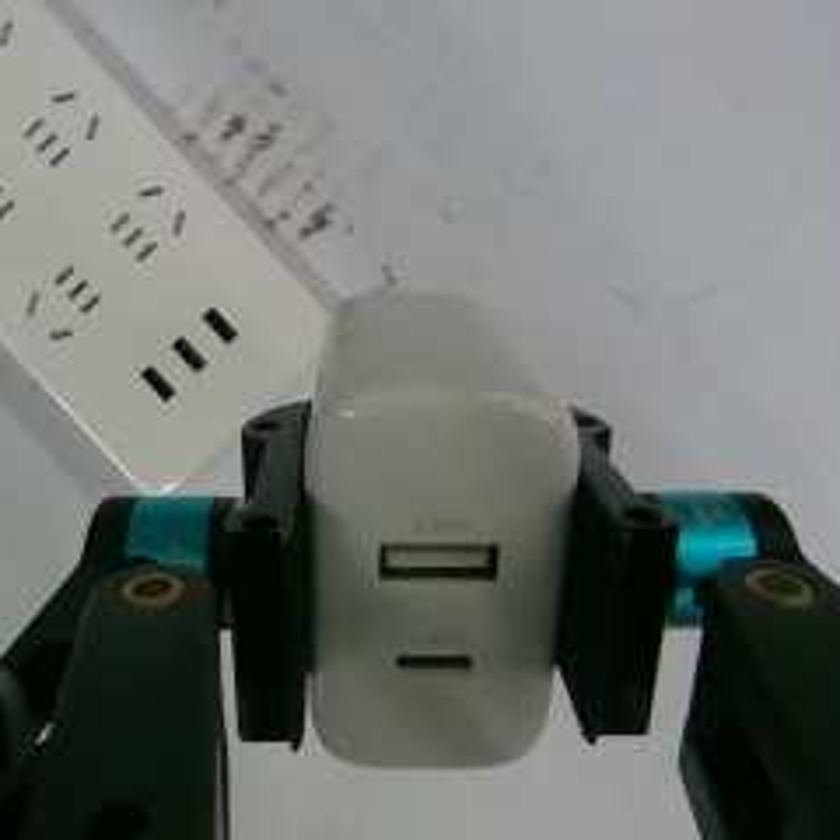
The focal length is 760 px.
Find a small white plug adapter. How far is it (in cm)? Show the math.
Pixel: (439, 481)
Edges: (313, 530), (568, 530)
Span in the image = 568 - 313 = 255 px
Actual span: about 3.0 cm
Distance from the camera = focal length * actual span / span in the image = 760 * 3.0 / 255 = 8.9 cm
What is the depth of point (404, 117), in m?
0.275
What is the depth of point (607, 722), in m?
0.085
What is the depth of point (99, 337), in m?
0.250
